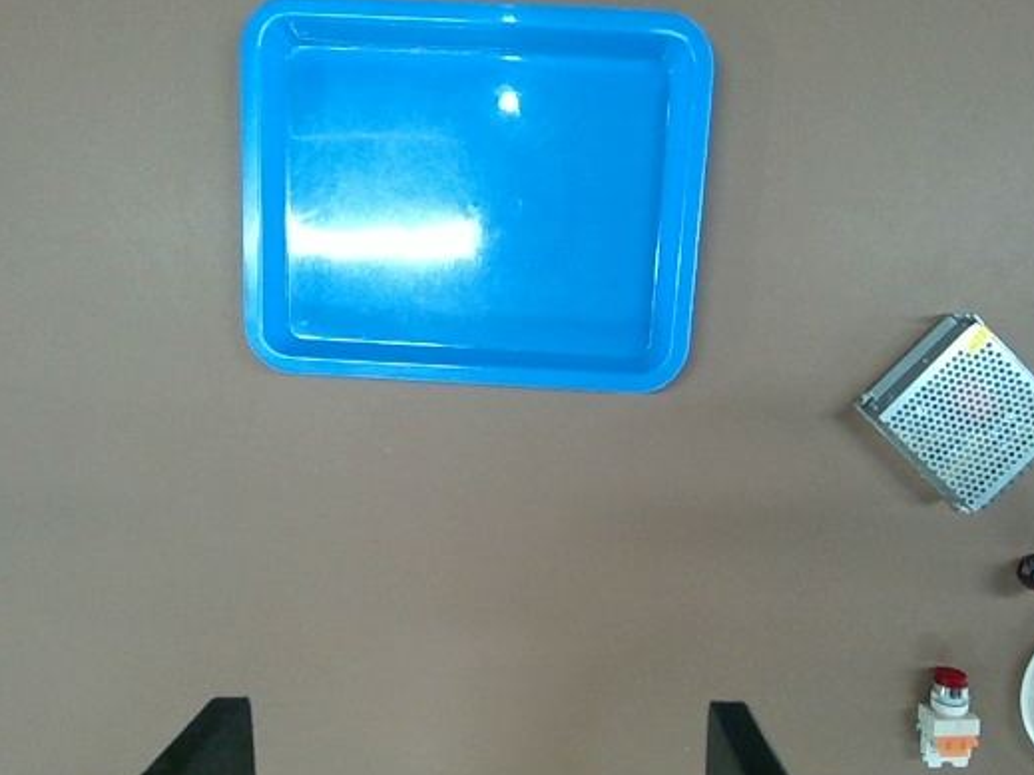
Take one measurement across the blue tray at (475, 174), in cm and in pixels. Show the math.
Physical size ≈ 33.1 cm
Edges: (243, 184), (699, 203)
Apparent size = √((699 − 243)² + (203 − 184)²) = 456 px
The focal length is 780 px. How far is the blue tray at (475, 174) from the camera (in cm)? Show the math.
Distance from the camera = focal length × physical size / apparent size = 780 × 33.1 / 456 = 56.6 cm
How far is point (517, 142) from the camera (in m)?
0.575
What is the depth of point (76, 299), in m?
0.605
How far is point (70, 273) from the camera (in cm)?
60.1
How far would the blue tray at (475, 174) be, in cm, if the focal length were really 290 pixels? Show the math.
Distance from the camera = focal length × physical size / apparent size = 290 × 33.1 / 456 = 21.1 cm
